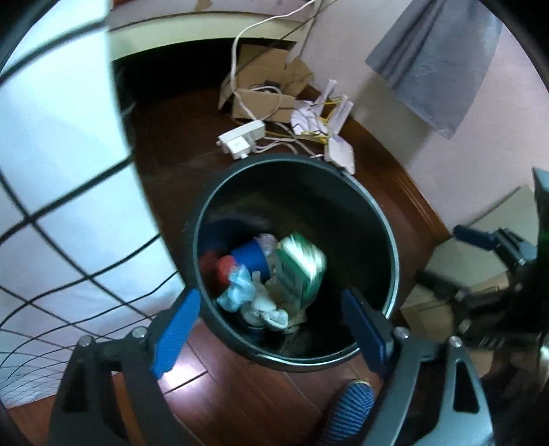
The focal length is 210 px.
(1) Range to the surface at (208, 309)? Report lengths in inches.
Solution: The surface at (208, 309) sits about 6.2 in away.
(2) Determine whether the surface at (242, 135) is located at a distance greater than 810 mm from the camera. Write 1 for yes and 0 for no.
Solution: 0
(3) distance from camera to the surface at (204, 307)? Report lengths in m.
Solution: The surface at (204, 307) sits about 0.159 m away.
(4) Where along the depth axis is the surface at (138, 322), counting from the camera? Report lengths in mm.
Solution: Depth: 125 mm.
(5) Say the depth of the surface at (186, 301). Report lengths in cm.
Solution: That's 9.8 cm.
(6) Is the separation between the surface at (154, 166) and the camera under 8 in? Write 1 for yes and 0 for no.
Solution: 0
